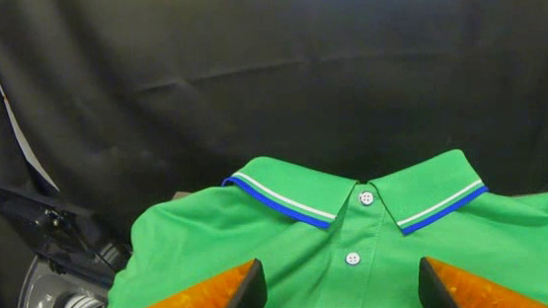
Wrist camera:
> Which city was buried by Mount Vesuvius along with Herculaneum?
Pompeii was buried by the eruption in AD 79.
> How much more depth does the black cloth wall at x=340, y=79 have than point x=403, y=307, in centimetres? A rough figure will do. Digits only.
53
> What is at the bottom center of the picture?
It is a green polo shirt with a buttoned collar.
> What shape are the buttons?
Small and round
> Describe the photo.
A green polo shirt with white and blue stripes on its collar lies in front of a dark cloth backdrop, with two orange and black gripper fingers at the bottom edge.
